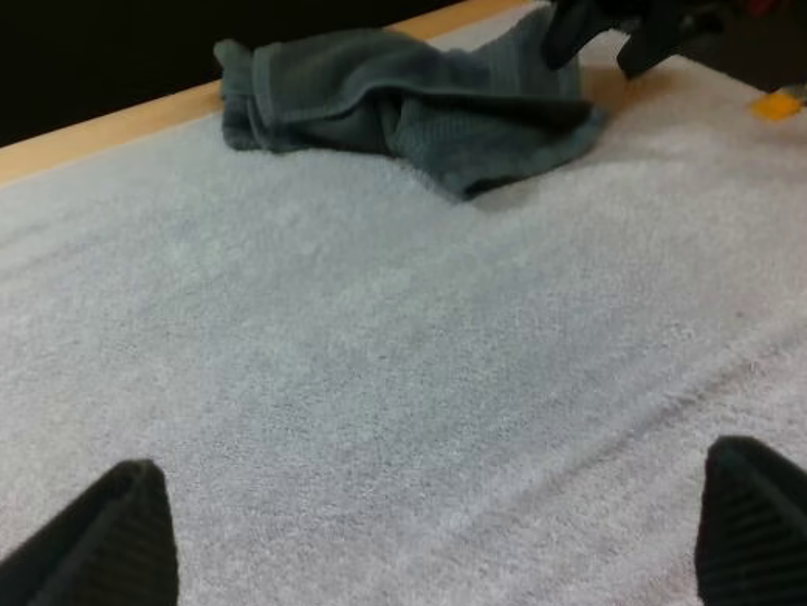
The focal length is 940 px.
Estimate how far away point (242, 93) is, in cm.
71.7
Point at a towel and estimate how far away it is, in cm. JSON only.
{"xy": [485, 120], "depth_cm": 69.3}
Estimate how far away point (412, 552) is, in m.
0.429
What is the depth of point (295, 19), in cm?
121.7
